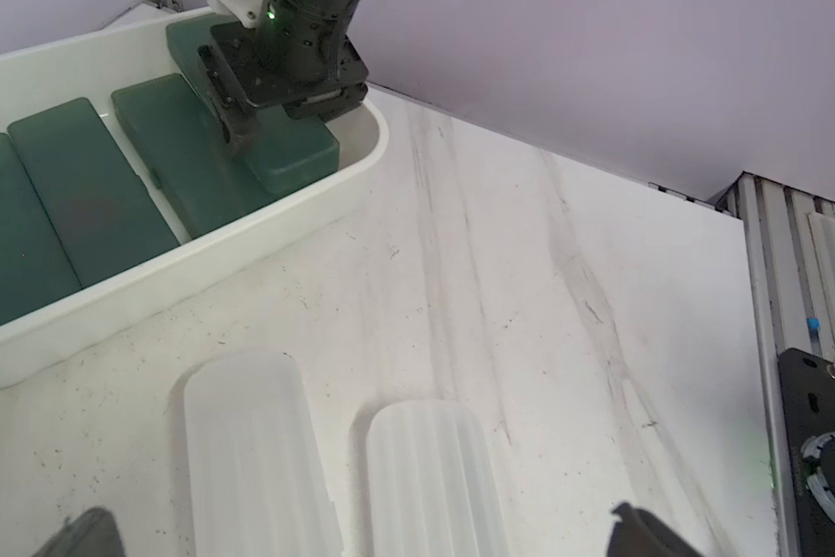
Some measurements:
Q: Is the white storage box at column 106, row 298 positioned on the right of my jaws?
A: no
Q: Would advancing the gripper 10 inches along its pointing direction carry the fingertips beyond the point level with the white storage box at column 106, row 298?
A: yes
